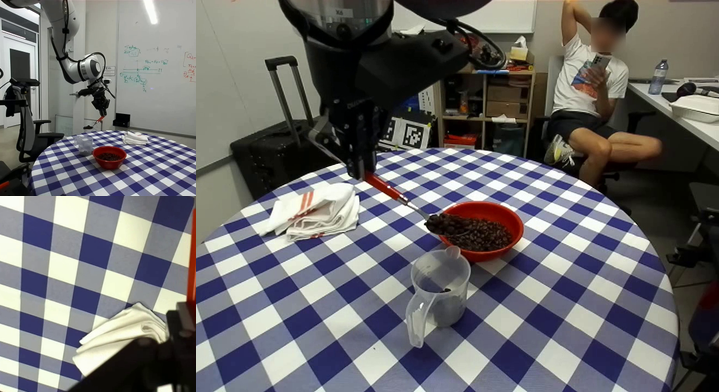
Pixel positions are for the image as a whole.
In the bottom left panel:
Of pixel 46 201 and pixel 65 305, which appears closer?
pixel 46 201

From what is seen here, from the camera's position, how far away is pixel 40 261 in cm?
42.7

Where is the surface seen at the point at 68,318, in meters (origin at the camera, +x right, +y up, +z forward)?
(-0.046, -0.040, 0.477)

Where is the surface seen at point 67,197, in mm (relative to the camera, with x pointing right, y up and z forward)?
(-36, 118, 358)

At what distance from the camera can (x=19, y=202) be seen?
383 millimetres

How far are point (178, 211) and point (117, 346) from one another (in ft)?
0.70

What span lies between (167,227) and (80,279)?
0.15m

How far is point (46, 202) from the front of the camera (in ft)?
1.22

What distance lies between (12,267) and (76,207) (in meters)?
0.15

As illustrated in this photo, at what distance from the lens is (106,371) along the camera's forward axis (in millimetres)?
102

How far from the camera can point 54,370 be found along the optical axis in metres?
0.56

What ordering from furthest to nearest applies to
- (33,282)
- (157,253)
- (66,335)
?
(66,335), (33,282), (157,253)

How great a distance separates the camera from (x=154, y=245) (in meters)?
0.36

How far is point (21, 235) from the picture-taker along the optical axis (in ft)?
1.35

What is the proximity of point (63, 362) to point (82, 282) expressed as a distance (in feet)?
0.61

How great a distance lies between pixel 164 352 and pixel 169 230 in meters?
0.25

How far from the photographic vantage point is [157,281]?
387 millimetres

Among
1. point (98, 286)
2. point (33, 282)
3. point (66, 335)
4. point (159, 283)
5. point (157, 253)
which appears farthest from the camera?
point (66, 335)

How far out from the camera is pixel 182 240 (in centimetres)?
34.3

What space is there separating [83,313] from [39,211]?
0.17 metres

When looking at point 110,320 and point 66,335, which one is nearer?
point 110,320

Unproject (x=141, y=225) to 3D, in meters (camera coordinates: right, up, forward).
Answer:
(0.054, 0.084, 0.348)
